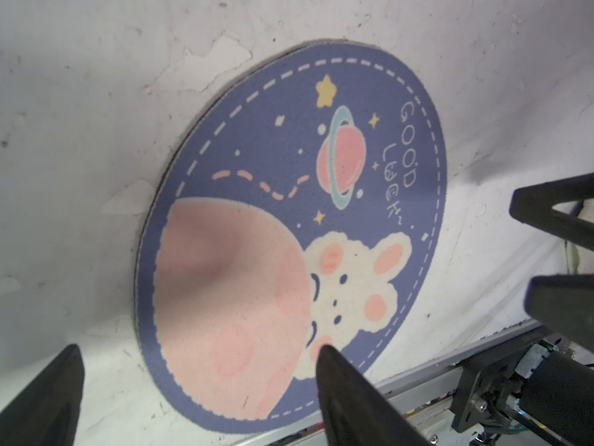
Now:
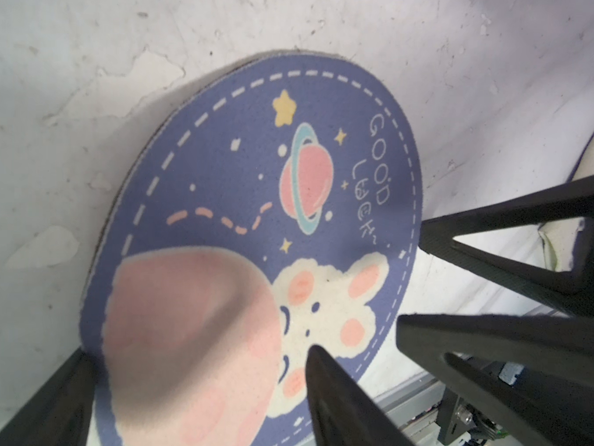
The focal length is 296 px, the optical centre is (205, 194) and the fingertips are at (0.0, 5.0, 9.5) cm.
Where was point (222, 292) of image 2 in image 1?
[255, 245]
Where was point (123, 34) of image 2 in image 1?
[207, 20]
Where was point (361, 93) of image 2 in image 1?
[395, 81]
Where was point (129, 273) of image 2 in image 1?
[180, 211]
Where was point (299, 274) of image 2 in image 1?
[330, 246]
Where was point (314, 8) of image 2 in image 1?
[362, 3]
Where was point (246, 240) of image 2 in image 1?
[281, 206]
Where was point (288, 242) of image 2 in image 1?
[322, 215]
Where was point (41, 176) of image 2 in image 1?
[134, 135]
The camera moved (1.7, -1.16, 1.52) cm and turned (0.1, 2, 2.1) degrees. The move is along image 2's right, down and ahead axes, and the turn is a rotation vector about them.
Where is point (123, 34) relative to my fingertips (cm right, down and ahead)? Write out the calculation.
In image 1: (207, 20)
Lens distortion: small
With the camera's turn undone = (207, 20) rotated by (-0.1, -2, -2.1) degrees = (190, 21)
Shift in x = 190 − 123 = 67 px
Pixels from centre = 190 − 205 = -15 px
Depth = (focal length × move right − pixels from centre × move ahead) / shift = (296 × 1.7 − (-15) × 1.52) / 67 = (503.2 − (-22.8)) / 67 = 526 / 67 = 7.9 cm
Right of the camera ≈ -2.2 cm
Down from the camera ≈ -4.0 cm
From the fingertips = (right, down, depth) − fingertips = (-2.2, -4.0, 7.9) − (0.0, 5.0, 9.5) = (-2.2, -9.0, -1.6) cm
Would the fingertips close on that exact spot? no
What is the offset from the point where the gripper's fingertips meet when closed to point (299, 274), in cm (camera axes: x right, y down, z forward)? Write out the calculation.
In image 1: (330, 246)
Lens distortion: small
With the camera's turn undone = (330, 246) rotated by (-0.1, -2, -2.1) degrees = (320, 241)
Shift in y = 241 − 274 = -33 px
Pixels from centre = 241 − 194 = 47 px
Depth = (focal length × move down − pixels from centre × move ahead) / shift = (296 × (-1.16) − 47 × 1.52) / (-33) = (-343.36 − 71.44) / (-33) = -414.8 / (-33) = 12.6 cm
Right of the camera ≈ 4.0 cm
Down from the camera ≈ 3.2 cm
From the fingertips = (right, down, depth) − fingertips = (4.0, 3.2, 12.6) − (0.0, 5.0, 9.5) = (4.0, -1.8, 3.1) cm
Would the fingertips close on that exact spot? no
